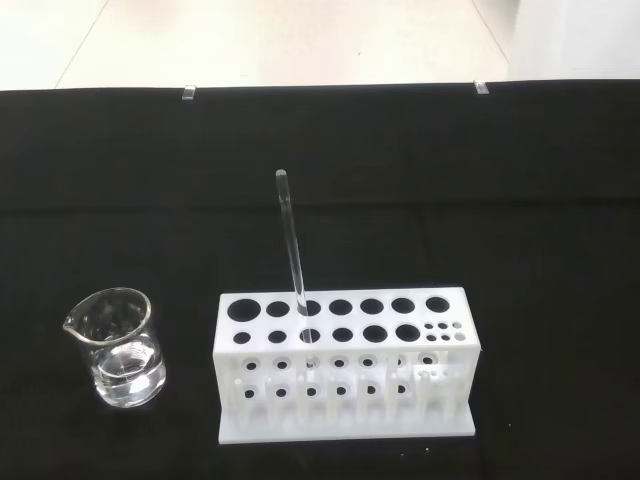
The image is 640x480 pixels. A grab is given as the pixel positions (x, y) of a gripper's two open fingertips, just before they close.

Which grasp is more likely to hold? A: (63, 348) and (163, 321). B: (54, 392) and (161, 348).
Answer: A

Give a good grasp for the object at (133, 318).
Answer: [[62, 354], [164, 318]]

